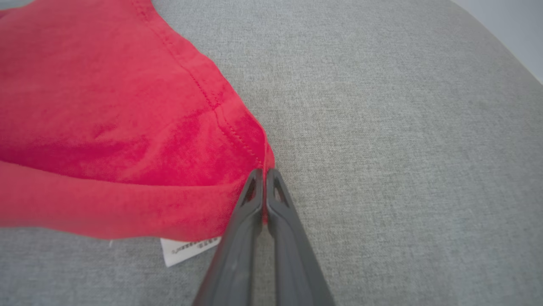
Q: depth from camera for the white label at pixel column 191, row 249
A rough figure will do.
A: Roughly 9 cm.
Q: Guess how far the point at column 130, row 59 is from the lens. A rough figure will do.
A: Roughly 13 cm.
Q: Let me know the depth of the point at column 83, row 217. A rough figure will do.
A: Roughly 9 cm.
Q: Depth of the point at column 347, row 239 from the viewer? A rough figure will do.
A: Roughly 9 cm.
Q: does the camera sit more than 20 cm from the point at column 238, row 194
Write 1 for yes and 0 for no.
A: 0
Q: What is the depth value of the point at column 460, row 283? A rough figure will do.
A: Roughly 8 cm.
